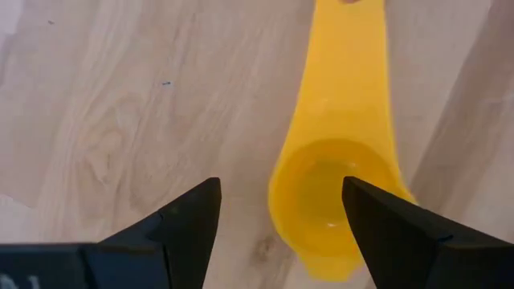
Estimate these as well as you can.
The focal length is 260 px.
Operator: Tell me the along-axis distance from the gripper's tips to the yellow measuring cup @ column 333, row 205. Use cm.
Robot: 1.4 cm
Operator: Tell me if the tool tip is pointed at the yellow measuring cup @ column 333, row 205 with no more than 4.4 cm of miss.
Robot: yep
